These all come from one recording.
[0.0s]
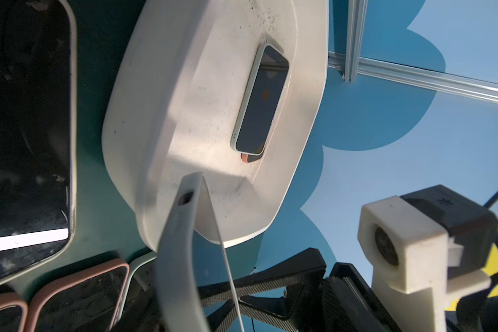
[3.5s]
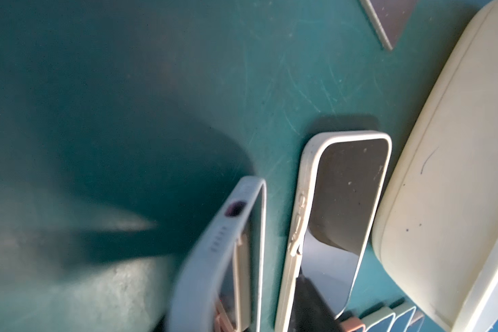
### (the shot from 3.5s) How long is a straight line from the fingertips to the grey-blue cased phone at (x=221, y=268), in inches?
1.4 inches

